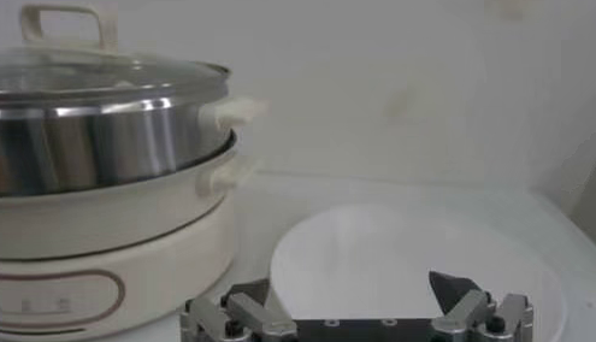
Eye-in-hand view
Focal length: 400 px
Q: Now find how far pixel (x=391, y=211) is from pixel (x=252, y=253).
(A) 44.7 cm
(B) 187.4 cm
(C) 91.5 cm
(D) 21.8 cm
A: (D)
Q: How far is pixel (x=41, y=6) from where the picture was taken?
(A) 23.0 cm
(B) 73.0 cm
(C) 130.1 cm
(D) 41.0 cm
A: (D)
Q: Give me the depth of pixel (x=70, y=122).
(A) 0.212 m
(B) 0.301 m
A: (B)
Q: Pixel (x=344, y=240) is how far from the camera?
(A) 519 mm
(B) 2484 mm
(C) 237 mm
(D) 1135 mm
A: (A)
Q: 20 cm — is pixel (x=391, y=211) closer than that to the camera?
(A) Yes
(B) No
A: (B)
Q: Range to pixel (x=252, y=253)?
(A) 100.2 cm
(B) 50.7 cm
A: (B)
